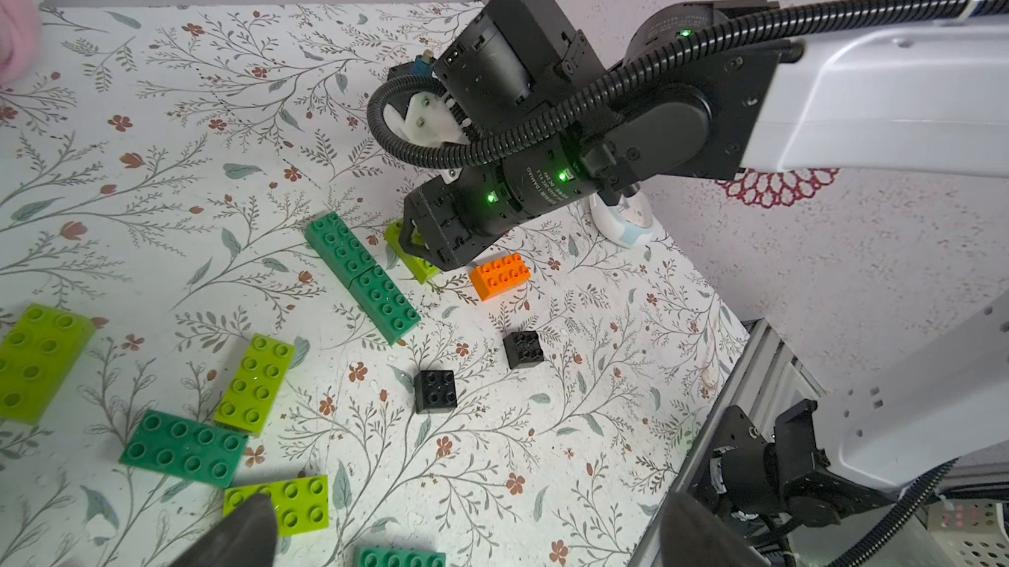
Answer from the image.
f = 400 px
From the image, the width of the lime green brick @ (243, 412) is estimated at 3.3 cm.
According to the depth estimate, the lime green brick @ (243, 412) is 28.6 cm from the camera.
